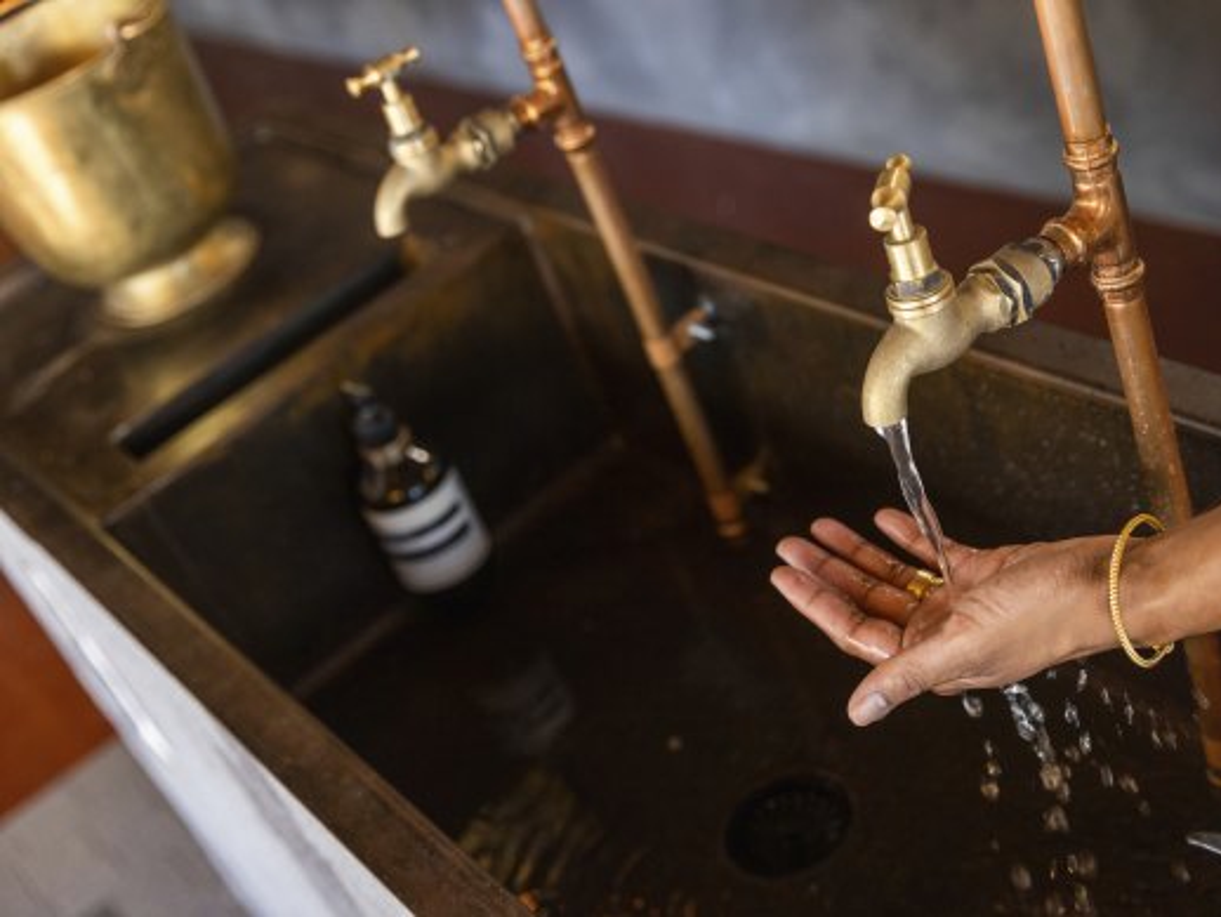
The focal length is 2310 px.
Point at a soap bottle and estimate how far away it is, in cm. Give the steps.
Position in the image: (413, 500)
Endpoints: (350, 383), (458, 585)
Size in the image = √((458 - 350)² + (585 - 383)²) = 229 px
Actual size ≈ 17.0 cm
Depth = focal length × actual size / size in the image = 2310 × 17.0 / 229 = 171.5 cm
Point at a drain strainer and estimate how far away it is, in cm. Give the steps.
Position in the image: (788, 826)
Endpoints: (727, 854), (847, 797)
Size in the image = √((847 - 727)² + (854 - 797)²) = 133 px
Actual size ≈ 8.7 cm
Depth = focal length × actual size / size in the image = 2310 × 8.7 / 133 = 151.1 cm
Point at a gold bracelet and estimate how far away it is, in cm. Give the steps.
Position in the image: (1116, 592)
Endpoints: (1130, 519), (1134, 663)
Size in the image = √((1134 - 1130)² + (663 - 519)²) = 144 px
Actual size ≈ 7.3 cm
Depth = focal length × actual size / size in the image = 2310 × 7.3 / 144 = 117.1 cm
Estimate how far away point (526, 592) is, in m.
1.81
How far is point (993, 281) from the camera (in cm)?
116.0
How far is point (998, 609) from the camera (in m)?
1.22
